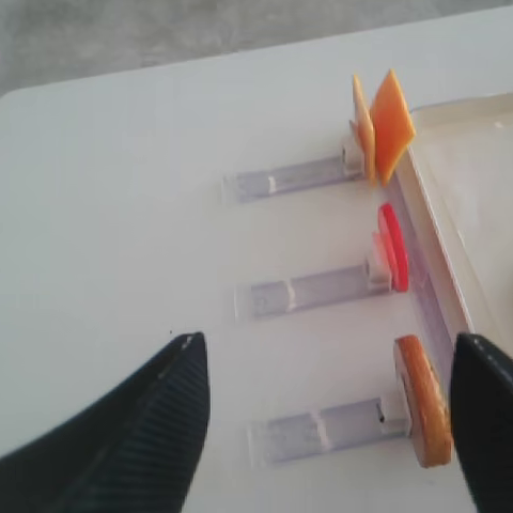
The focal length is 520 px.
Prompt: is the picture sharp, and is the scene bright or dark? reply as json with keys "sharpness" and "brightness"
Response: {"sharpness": "a bit soft", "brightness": "bright"}

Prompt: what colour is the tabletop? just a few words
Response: white or very pale grey

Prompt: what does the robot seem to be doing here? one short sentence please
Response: it seems to be reaching towards toy-like food pieces held in clear stands on a white table.

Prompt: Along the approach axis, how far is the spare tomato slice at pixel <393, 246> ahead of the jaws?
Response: ~28.8 cm

